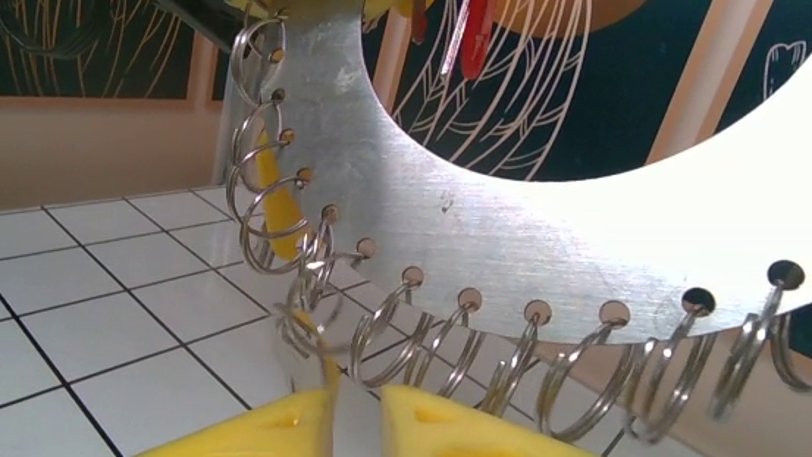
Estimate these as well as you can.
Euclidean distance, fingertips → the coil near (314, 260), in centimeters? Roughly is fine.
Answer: 3
